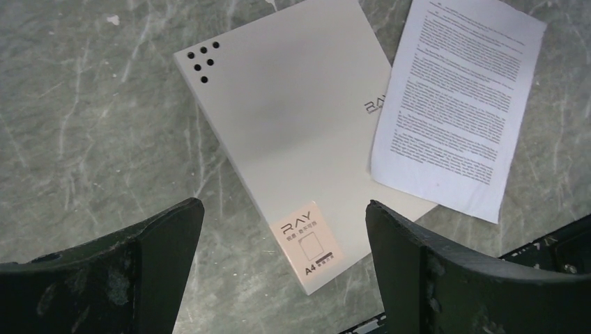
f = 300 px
(1) Distance of the surface at [578, 170] from the lens? Tell me briefly.
Solution: I'd say 44.5 cm.
(2) What is the true 3D distance from the surface at [104, 120] to the surface at [44, 160]? Tell me briefly.
Solution: Roughly 7.3 cm in a straight line.
(3) Please determine how far apart the surface at [213, 103] and the surface at [463, 41] are. Tell me briefly.
Solution: The distance is about 35.0 cm.
(4) Can you tell how far the surface at [44, 160] is from the camera? Tell me briefly.
Solution: 31.3 cm or so.
(5) Is the surface at [213, 103] farther from the camera than the surface at [375, 311], or is it the other way around? Tell me briefly.
Solution: Probably the surface at [375, 311].
(6) Checking: how far is the surface at [104, 120] from my camera right now? Tell me briefly.
Solution: Approximately 32.5 cm.
(7) What's the camera depth reading for the surface at [483, 159]? Tell me briefly.
Solution: It's 41.2 cm away.
(8) Checking: how far is the surface at [463, 41] from my camera right now? Tell me briefly.
Solution: Roughly 41.3 cm from the viewpoint.
